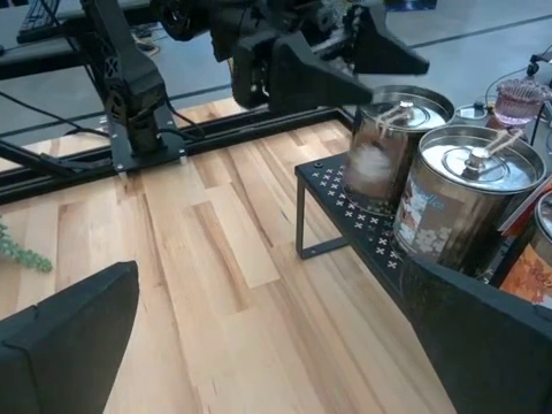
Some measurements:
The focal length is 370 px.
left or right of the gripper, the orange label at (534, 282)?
right

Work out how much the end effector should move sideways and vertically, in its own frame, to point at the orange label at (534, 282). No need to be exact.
right by 0.15 meters, then down by 0.05 meters

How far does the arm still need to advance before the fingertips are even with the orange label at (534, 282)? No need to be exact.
0.08 meters

